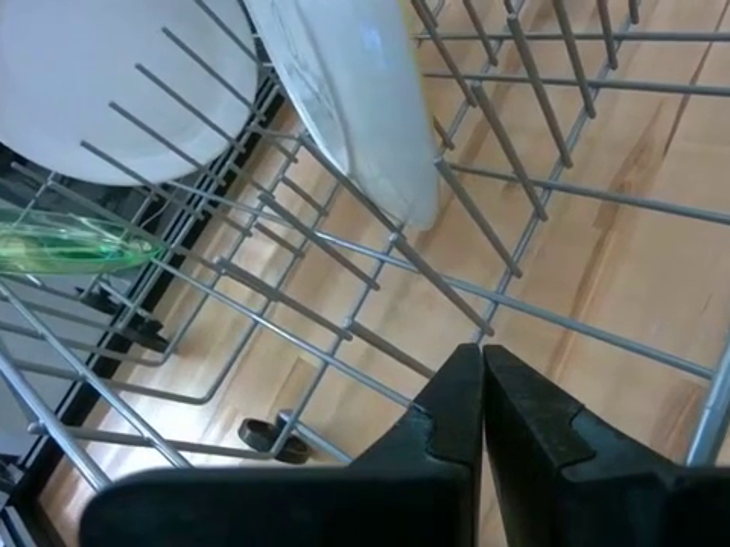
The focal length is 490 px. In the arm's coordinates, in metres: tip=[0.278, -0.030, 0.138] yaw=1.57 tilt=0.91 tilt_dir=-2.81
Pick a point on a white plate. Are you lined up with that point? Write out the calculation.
White plate: pixel (43, 53)
Spot straight below the gripper: (587, 456)
Error right in the picture ~ -0.307 m
Error up in the picture ~ 0.264 m
Picture right, in the arm's axes = (cos(yaw), sin(yaw)) = (cos(1.57), sin(1.57)) = (0.001, 1.000)
Picture up, in the arm's axes = (-sin(yaw), cos(yaw)) = (-1.000, 0.001)
Move = error right * picture right + error up * picture up = -0.307 * (0.001, 1.000) + 0.264 * (-1.000, 0.001) = (-0.264, -0.307) m
Target = tip + move = (0.278, -0.030) + (-0.264, -0.307) = (0.014, -0.337) m
Distance to move = sqrt((-0.264)**2 + (-0.307)**2) = 0.405 m
Lined up (within 0.02 m)? 0.405 >= 0.02, so no
